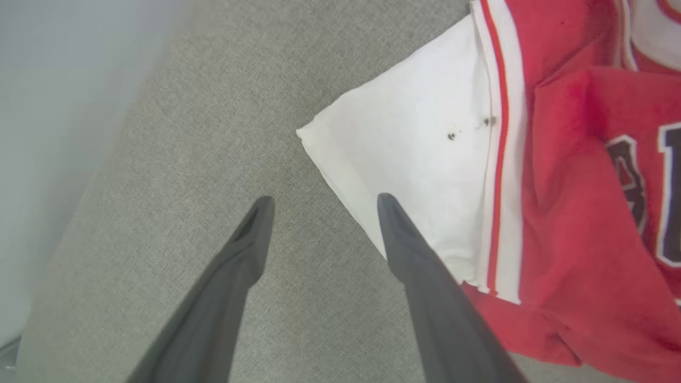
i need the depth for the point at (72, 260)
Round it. Somewhere near 20 centimeters.
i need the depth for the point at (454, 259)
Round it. Somewhere near 15 centimeters.
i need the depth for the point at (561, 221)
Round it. Somewhere near 12 centimeters.
